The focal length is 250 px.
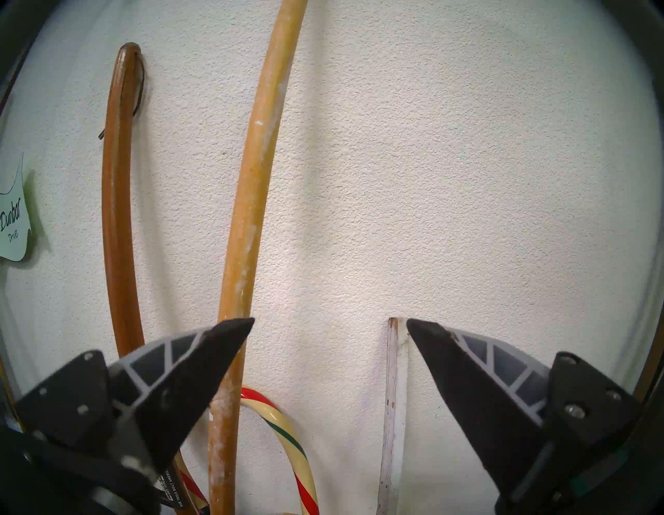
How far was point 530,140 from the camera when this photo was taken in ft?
0.88

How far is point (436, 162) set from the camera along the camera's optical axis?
274mm

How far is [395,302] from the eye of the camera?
0.31 metres

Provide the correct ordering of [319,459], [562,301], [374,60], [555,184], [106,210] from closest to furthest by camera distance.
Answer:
[106,210] → [374,60] → [555,184] → [562,301] → [319,459]

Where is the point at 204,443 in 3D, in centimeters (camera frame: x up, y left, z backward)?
(-29.9, 20.1, -35.2)

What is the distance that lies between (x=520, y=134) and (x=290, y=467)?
57.5cm

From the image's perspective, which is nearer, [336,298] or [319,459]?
[336,298]

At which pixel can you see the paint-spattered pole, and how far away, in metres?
(248, 202), 0.185 metres

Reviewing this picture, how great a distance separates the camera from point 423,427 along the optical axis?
1.125 ft

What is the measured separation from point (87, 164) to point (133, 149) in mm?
83

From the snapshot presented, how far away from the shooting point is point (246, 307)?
18.7 cm

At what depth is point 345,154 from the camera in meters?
0.27

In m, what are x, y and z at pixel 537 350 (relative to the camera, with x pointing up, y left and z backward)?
(-0.137, -0.302, -0.321)

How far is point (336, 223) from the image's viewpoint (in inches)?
11.32

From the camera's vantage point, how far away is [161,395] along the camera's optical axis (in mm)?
62

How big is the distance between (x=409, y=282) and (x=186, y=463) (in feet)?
1.59

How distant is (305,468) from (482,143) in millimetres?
452

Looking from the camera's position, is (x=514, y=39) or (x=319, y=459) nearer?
(x=514, y=39)
